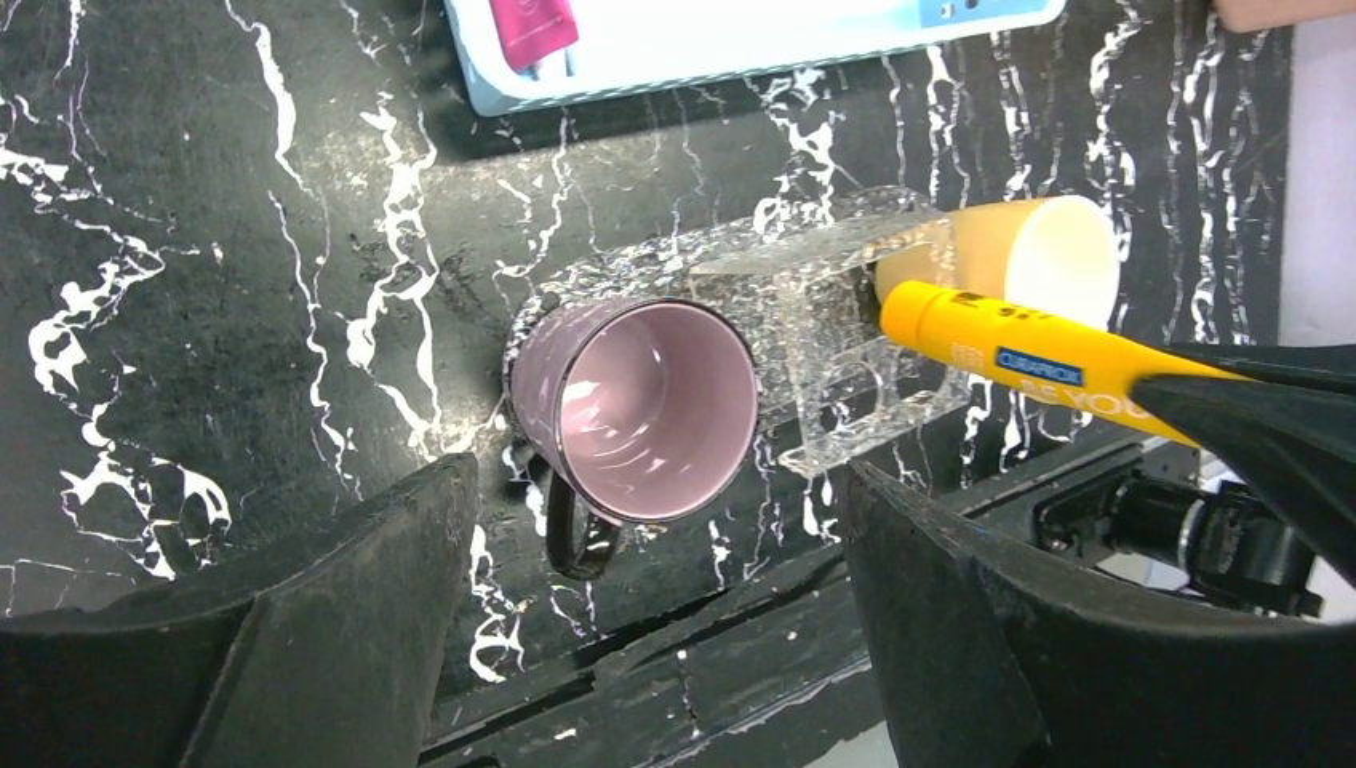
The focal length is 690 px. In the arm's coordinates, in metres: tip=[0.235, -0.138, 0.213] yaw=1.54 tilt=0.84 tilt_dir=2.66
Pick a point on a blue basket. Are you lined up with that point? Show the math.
Blue basket: at (718, 39)
Spot straight below the gripper: (474, 372)
Offset right in the picture ≈ 0.124 m
Offset up in the picture ≈ 0.165 m
Picture right, in the arm's axes = (cos(yaw), sin(yaw)) = (cos(1.54), sin(1.54)) = (0.031, 1.000)
Picture up, in the arm's axes = (-sin(yaw), cos(yaw)) = (-1.000, 0.031)
Move = offset right · picture right + offset up · picture up = 0.124 · (0.031, 1.000) + 0.165 · (-1.000, 0.031) = (-0.161, 0.129) m
Goal = tip + move = (0.235, -0.138) + (-0.161, 0.129) = (0.074, -0.009) m
Length of the move = √((-0.161)² + 0.129²) = 0.206 m
Lined up (within 0.02 m)? 0.206 ≥ 0.02, so no
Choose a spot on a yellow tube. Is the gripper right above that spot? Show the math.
Yellow tube: at (1075, 367)
Spot straight below the gripper: (474, 372)
Offset right in the picture ≈ 0.157 m
Offset up in the picture ≈ 0.015 m
Picture right, in the arm's axes = (cos(yaw), sin(yaw)) = (cos(1.54), sin(1.54)) = (0.031, 1.000)
Picture up, in the arm's axes = (-sin(yaw), cos(yaw)) = (-1.000, 0.031)
Move = offset right · picture right + offset up · picture up = 0.157 · (0.031, 1.000) + 0.015 · (-1.000, 0.031) = (-0.010, 0.157) m
Goal = tip + move = (0.235, -0.138) + (-0.010, 0.157) = (0.225, 0.019) m
Length of the move = √((-0.010)² + 0.157²) = 0.157 m
Lined up (within 0.02 m)? 0.157 ≥ 0.02, so no
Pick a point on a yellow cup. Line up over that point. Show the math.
Yellow cup: at (1038, 260)
Spot straight below the gripper: (474, 372)
Offset right in the picture ≈ 0.240 m
Offset up in the picture ≈ 0.054 m
Picture right, in the arm's axes = (cos(yaw), sin(yaw)) = (cos(1.54), sin(1.54)) = (0.031, 1.000)
Picture up, in the arm's axes = (-sin(yaw), cos(yaw)) = (-1.000, 0.031)
Move = offset right · picture right + offset up · picture up = 0.240 · (0.031, 1.000) + 0.054 · (-1.000, 0.031) = (-0.047, 0.242) m
Goal = tip + move = (0.235, -0.138) + (-0.047, 0.242) = (0.188, 0.104) m
Length of the move = √((-0.047)² + 0.242²) = 0.247 m
Lined up already (within 0.02 m)? 0.247 ≥ 0.02, so no
